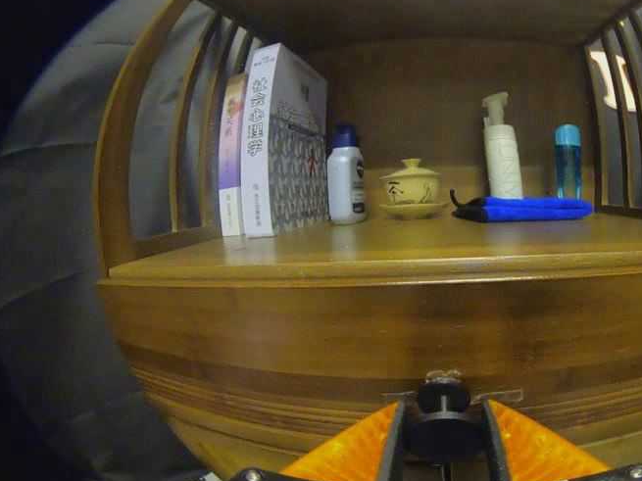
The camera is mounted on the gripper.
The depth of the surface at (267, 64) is 0.311 m.
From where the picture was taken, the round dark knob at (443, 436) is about 0.105 m away.
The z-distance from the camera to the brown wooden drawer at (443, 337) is 0.142 m.
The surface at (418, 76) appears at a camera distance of 0.451 m.
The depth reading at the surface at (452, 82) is 0.433 m.
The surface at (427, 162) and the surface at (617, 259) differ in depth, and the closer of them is the surface at (617, 259).
